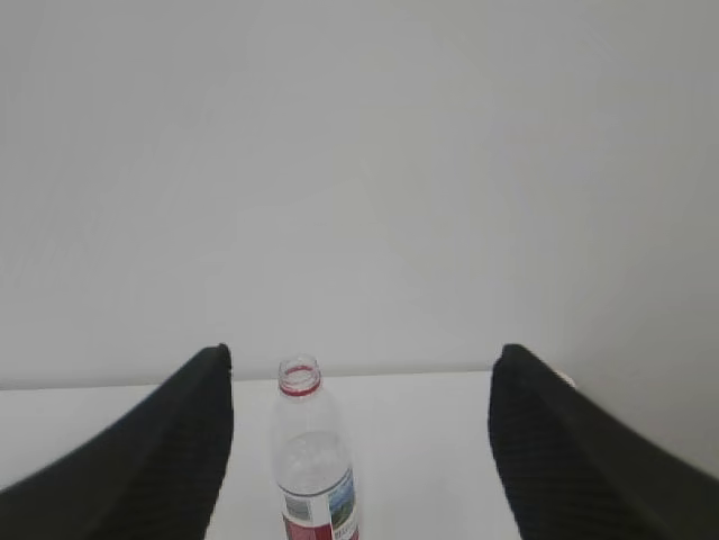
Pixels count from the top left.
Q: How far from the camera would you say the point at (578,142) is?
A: 56.8 centimeters
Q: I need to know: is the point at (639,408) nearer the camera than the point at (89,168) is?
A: No
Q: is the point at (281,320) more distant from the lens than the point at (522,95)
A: Yes
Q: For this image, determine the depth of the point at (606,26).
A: 51.9 centimeters
